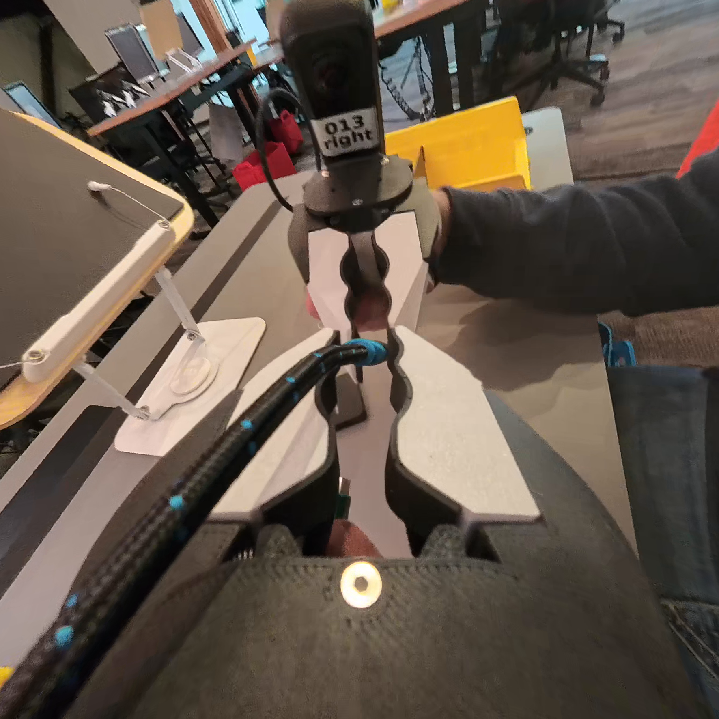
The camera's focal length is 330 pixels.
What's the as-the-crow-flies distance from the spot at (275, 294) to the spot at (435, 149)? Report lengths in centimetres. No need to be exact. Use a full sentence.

The distance of the spot at (275, 294) from the spot at (435, 149) is about 34cm.

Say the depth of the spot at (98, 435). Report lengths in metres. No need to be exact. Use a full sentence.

The spot at (98, 435) has a depth from the camera of 0.47m.

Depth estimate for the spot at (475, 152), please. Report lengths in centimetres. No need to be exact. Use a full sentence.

Along the camera's viewing axis, the spot at (475, 152) is 50cm out.

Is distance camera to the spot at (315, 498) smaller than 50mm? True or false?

false

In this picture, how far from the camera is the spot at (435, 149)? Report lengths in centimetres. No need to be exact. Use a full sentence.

From the viewpoint of this photo, the spot at (435, 149) is 51cm away.

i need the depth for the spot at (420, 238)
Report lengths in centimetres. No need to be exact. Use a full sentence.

From the lens, the spot at (420, 238) is about 18cm away.

